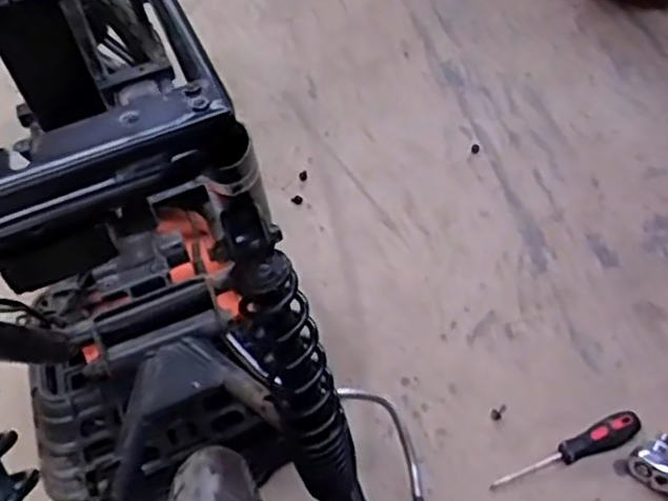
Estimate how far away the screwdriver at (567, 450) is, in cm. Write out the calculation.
Edges: (493, 491), (639, 418)
True size across the view: about 20.1 cm
Size in pixels = sqrt((639 - 493)^2 + (491 - 418)^2) = 163 px
Focal length: about 690 px
Depth = focal length * true size / size in pixels = 690 * 20.1 / 163 = 85.1 cm
